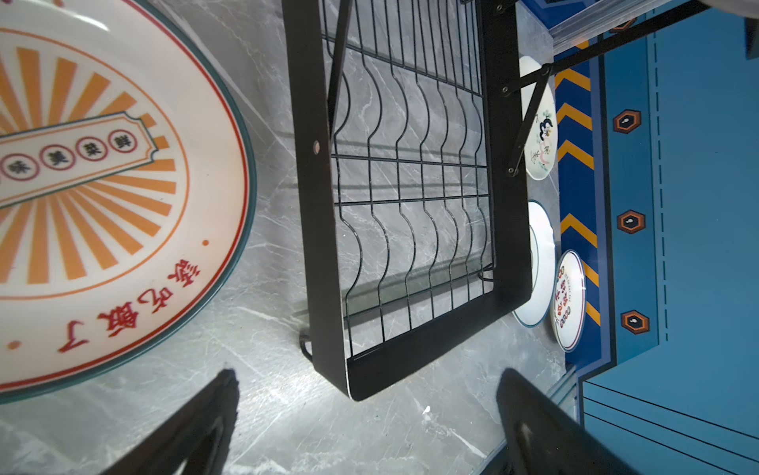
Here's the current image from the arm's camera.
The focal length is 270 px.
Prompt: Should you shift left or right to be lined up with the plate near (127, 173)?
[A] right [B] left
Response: B

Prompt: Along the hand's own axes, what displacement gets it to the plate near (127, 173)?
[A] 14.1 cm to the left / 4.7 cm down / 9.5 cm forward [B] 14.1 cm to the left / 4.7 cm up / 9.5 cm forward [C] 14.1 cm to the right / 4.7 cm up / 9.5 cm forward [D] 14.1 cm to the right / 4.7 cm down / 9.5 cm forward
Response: B

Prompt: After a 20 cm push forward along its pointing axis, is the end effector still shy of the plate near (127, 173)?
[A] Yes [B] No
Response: B

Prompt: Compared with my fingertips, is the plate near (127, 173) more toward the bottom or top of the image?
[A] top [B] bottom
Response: A

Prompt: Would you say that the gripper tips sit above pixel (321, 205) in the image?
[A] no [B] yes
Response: A

